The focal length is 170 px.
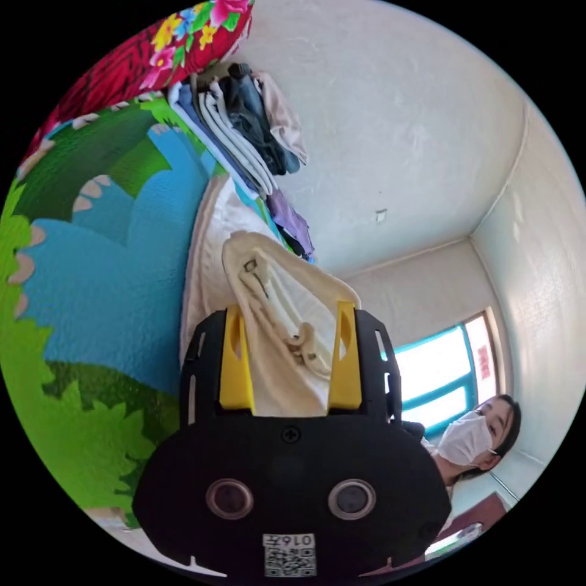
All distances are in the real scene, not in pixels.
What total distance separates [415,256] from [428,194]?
4.496 feet

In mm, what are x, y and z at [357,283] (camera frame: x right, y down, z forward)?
(982, -251, 2623)

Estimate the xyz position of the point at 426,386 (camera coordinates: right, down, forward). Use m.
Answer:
(1.939, 1.293, 1.909)

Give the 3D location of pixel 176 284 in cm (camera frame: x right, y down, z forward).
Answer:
(-14.6, -1.8, 18.1)

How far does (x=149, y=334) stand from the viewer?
128mm

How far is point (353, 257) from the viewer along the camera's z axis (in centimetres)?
219.4

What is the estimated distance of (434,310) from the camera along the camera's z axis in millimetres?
2065

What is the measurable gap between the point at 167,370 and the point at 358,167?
1.421 meters

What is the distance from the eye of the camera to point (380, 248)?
2.069m

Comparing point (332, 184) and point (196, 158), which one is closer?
point (196, 158)

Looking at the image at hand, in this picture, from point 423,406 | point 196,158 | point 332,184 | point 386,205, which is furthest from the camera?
point 423,406

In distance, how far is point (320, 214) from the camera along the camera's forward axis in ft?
4.487

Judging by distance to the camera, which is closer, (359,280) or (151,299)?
(151,299)

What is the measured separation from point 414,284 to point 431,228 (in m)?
0.896

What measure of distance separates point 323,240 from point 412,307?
1.694m

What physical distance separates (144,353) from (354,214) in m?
1.695

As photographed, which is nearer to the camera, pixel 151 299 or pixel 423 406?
pixel 151 299

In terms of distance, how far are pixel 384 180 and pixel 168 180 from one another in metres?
1.477

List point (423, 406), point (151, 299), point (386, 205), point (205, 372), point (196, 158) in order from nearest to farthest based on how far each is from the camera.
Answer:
point (205, 372) → point (151, 299) → point (196, 158) → point (386, 205) → point (423, 406)

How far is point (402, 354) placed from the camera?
7.125ft

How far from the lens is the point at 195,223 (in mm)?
243

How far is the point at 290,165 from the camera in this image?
0.521m

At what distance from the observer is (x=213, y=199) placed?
278 millimetres
